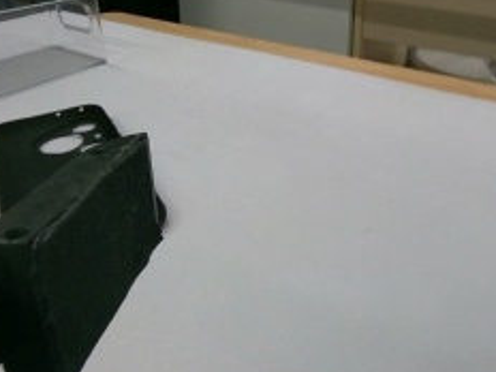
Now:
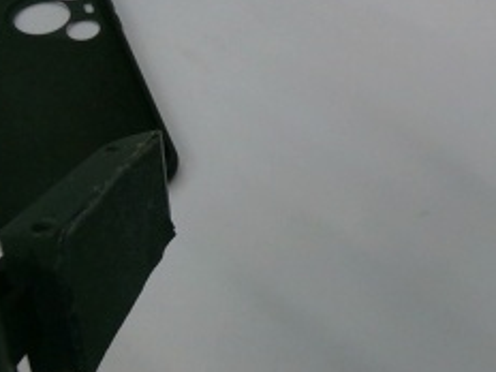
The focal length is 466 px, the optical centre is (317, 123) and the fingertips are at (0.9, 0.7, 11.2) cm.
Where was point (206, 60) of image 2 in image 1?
[190, 157]
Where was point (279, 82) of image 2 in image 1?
[251, 164]
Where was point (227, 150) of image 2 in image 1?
[209, 206]
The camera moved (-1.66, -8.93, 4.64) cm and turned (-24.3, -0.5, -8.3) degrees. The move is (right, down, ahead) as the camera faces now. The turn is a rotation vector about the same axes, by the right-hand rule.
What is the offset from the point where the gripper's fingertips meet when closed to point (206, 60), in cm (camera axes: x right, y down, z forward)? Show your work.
In image 1: (190, 157)
Lens distortion: small
Corrected for the turn = (190, 157) rotated by (24.3, 0.5, 8.3) degrees = (197, -67)
Disparity in y = -67 − 60 = -127 px
Pixels from centre = -67 − 123 = -190 px
Depth = (focal length × move down − pixels from centre × move ahead) ÷ disparity = (466 × (-8.93) − (-190) × 4.64) ÷ (-127) = (-4161.38 − (-881.6)) ÷ (-127) = -3279.78 ÷ (-127) = 25.8 cm
Right of the camera = (x − centre x) × depth ÷ focal length = (206 − 317) × 25.8 ÷ 466 = -6.1 cm
Down from the camera = (y − centre y) × depth ÷ focal length = (60 − 123) × 25.8 ÷ 466 = -3.5 cm
From the fingertips = (right, down, depth) − fingertips = (-6.1, -3.5, 25.8) − (0.9, 0.7, 11.2) = (-7.0, -4.2, 14.6) cm
Between the fingers? no
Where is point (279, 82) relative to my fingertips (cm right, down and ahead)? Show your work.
In image 1: (251, 164)
Lens distortion: small
Corrected for the turn = (251, 164) rotated by (24.3, 0.5, 8.3) degrees = (261, -50)
Disparity in y = -50 − 82 = -132 px
Pixels from centre = -50 − 123 = -173 px
Depth = (focal length × move down − pixels from centre × move ahead) ÷ disparity = (466 × (-8.93) − (-173) × 4.64) ÷ (-132) = (-4161.38 − (-802.72)) ÷ (-132) = -3358.66 ÷ (-132) = 25.4 cm
Right of the camera = (x − centre x) × depth ÷ focal length = (279 − 317) × 25.4 ÷ 466 = -2.1 cm
Down from the camera = (y − centre y) × depth ÷ focal length = (82 − 123) × 25.4 ÷ 466 = -2.2 cm
From the fingertips = (right, down, depth) − fingertips = (-2.1, -2.2, 25.4) − (0.9, 0.7, 11.2) = (-3.0, -2.9, 14.2) cm
Between the fingers? no
